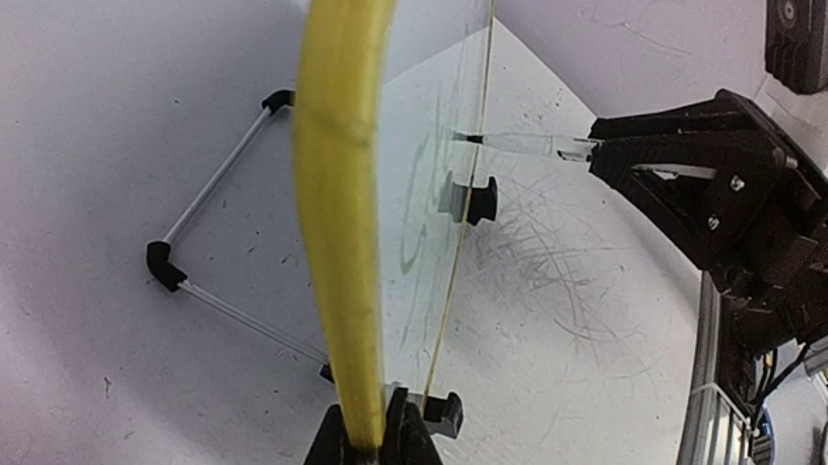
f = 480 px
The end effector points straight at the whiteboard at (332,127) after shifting 0.4 centimetres left and 7.4 centimetres up.
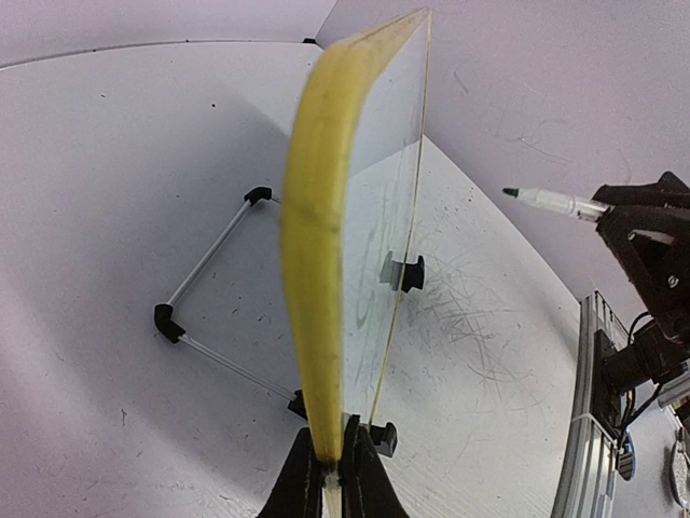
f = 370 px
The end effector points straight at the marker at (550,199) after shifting 9.6 centimetres right and 4.6 centimetres up.
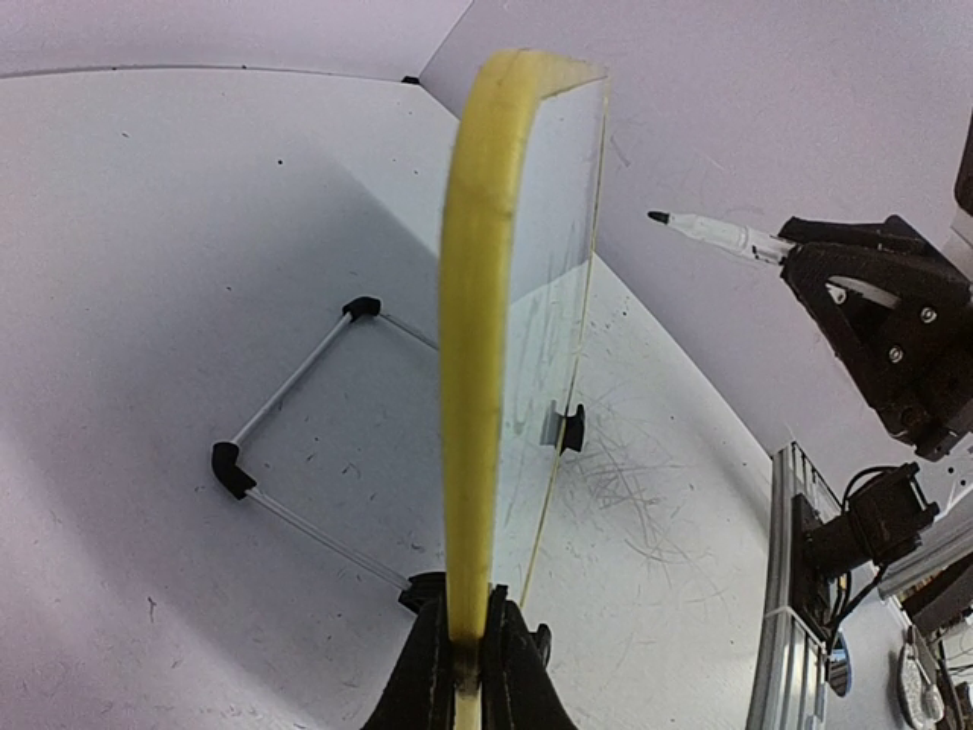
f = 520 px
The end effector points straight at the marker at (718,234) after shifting 8.3 centimetres right and 5.5 centimetres up.
